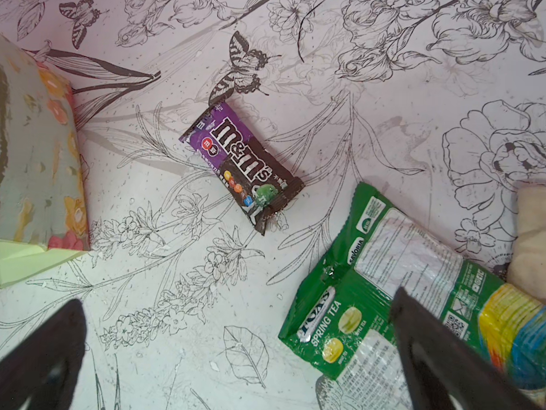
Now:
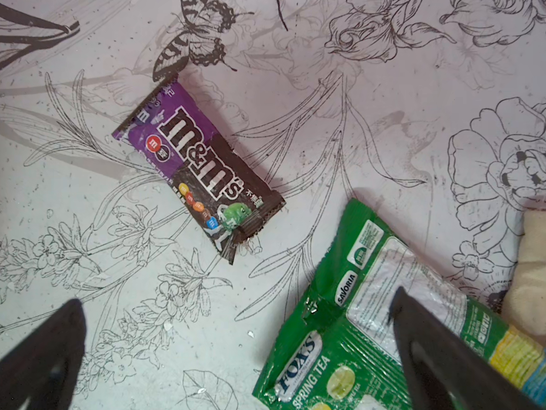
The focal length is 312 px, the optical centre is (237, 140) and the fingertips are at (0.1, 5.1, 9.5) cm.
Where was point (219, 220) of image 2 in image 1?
[253, 197]
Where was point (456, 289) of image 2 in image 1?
[453, 251]
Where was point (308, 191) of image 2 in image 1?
[325, 180]
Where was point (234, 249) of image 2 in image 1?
[266, 224]
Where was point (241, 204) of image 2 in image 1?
[270, 185]
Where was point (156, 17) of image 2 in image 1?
[212, 64]
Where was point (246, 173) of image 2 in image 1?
[275, 164]
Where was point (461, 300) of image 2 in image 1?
[457, 258]
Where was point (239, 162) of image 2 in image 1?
[270, 157]
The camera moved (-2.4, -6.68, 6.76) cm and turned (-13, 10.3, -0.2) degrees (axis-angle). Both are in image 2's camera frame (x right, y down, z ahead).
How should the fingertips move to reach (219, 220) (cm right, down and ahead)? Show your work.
Same point in image 1: (253, 197)
Lens distortion: small
Corrected for the turn = (253, 197) rotated by (13, -10.3, 0.2) degrees = (197, 125)
Shift in y = 125 - 220 = -95 px
Pixels from centre = 125 - 140 = -15 px
Depth = (focal length * move down - pixels from centre * move ahead) / shift = (312 * (-6.68) - (-15) * 6.76) / (-95) = (-2084.16 - (-101.4)) / (-95) = -1982.76 / (-95) = 20.9 cm
Right of the camera: about -1.2 cm
Down from the camera: about 4.9 cm
From the fingertips = (right, down, depth) - fingertips = (-1.2, 4.9, 20.9) - (0.1, 5.1, 9.5) = (-1.3, -0.2, 11.4) cm
If I closed now, would that point be between the fingertips? no
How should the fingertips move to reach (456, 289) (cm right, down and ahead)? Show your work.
Same point in image 1: (453, 251)
Lens distortion: small
Corrected for the turn = (453, 251) rotated by (13, -10.3, 0.2) degrees = (370, 170)
Shift in y = 170 - 289 = -119 px
Pixels from centre = 170 - 140 = 30 px
Depth = (focal length * move down - pixels from centre * move ahead) / shift = (312 * (-6.68) - 30 * 6.76) / (-119) = (-2084.16 - 202.8) / (-119) = -2286.96 / (-119) = 19.2 cm
Right of the camera: about 13.5 cm
Down from the camera: about 8.5 cm
From the fingertips = (right, down, depth) - fingertips = (13.5, 8.5, 19.2) - (0.1, 5.1, 9.5) = (13.4, 3.4, 9.7) cm
If I closed now, would that point be between the fingertips? no
